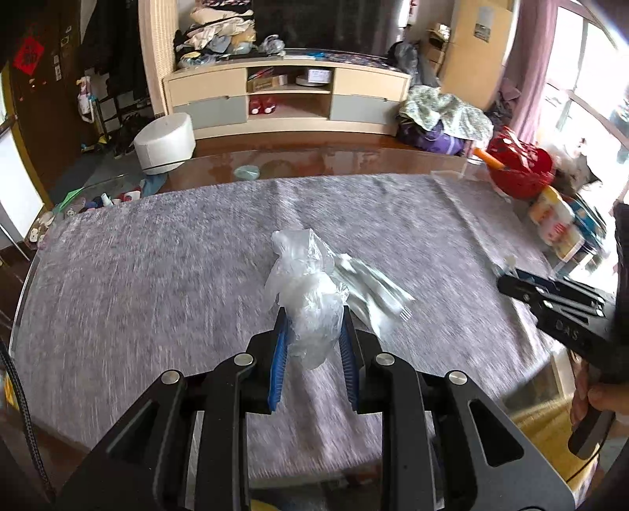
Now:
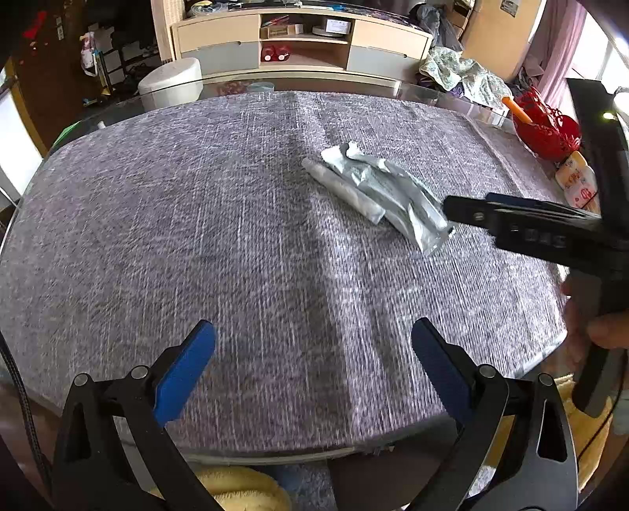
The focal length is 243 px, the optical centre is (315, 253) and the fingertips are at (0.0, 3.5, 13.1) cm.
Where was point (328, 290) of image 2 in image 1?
[305, 370]
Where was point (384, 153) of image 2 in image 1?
[353, 243]
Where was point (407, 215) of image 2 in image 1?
[367, 305]
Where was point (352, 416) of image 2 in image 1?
[324, 451]
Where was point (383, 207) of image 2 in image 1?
[346, 301]
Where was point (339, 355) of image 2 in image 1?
[313, 412]
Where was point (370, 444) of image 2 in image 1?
[340, 471]
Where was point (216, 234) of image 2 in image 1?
[221, 328]
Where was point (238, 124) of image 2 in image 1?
[229, 221]
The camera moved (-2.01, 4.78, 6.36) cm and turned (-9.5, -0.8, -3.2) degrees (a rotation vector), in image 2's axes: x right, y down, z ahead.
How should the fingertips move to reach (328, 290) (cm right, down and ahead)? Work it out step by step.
In image 1: (305, 370)
Lens distortion: too large to triangulate
Depth ≈ 15.9 cm
Right of the camera = (x − centre x) × depth ÷ focal length = (328 − 315) × 15.9 ÷ 243 = 0.9 cm
Down from the camera = (y − centre y) × depth ÷ focal length = (290 − 253) × 15.9 ÷ 243 = 2.4 cm
From the fingertips = (right, down, depth) − fingertips = (0.9, 2.4, 15.9) − (0.0, 3.5, 13.1) = (0.9, -1.1, 2.8) cm
Is that point where the fingertips would close? no
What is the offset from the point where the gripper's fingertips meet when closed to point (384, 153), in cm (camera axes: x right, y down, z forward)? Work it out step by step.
In image 1: (353, 243)
Lens distortion: too large to triangulate
Depth ≈ 24.1 cm
Right of the camera ≈ 7.5 cm
Down from the camera ≈ -10.9 cm
From the fingertips = (right, down, depth) − fingertips = (7.5, -10.9, 24.1) − (0.0, 3.5, 13.1) = (7.5, -14.4, 11.0) cm
Is that point where the fingertips would close? no
